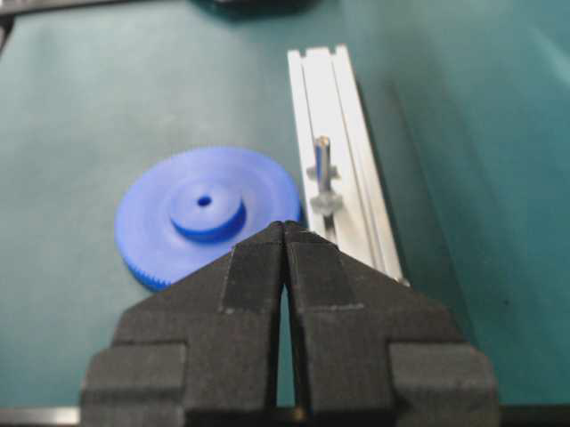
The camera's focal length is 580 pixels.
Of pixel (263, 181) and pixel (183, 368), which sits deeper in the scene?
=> Probably pixel (263, 181).
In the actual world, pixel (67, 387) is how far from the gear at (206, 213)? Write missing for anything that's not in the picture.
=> That's roughly 0.150 meters.
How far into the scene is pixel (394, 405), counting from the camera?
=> Roughly 0.076 meters from the viewpoint.
